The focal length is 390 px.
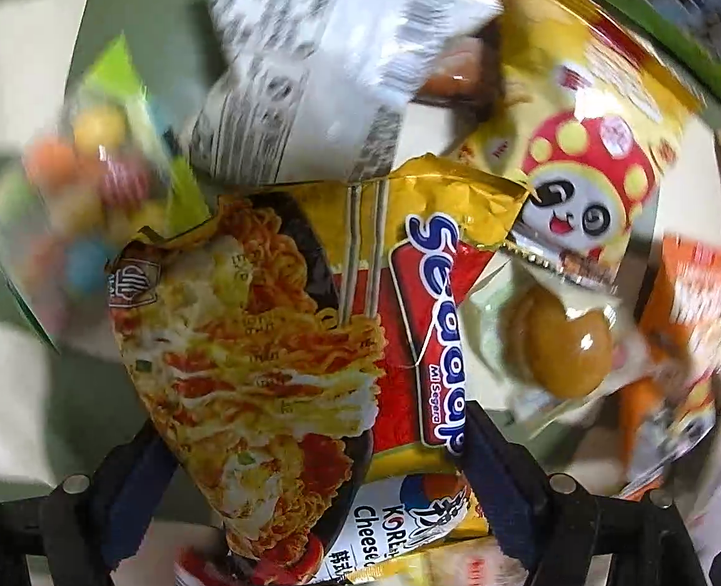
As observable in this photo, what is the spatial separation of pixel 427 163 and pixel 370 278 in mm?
35

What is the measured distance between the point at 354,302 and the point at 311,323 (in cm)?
1.1

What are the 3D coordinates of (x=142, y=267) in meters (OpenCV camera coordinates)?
(-0.052, -0.006, 0.082)

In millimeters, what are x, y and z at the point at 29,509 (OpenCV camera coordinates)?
(-68, 47, 48)

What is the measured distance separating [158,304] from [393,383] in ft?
0.19

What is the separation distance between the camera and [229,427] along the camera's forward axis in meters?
0.08

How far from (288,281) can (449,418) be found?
52mm

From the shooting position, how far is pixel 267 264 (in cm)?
8.3

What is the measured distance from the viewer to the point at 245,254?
0.273 feet

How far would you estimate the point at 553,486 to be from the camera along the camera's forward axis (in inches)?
2.67

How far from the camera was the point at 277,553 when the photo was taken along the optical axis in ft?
0.27

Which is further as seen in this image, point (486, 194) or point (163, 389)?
point (486, 194)

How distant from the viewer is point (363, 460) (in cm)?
8.7

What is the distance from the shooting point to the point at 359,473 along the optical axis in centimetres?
8.6

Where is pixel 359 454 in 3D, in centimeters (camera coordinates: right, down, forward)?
(0.1, 3.9, 8.6)

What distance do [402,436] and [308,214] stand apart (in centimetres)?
5.7

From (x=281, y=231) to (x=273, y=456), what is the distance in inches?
2.07

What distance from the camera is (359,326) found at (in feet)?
0.28

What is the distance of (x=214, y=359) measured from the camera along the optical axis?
0.08 m
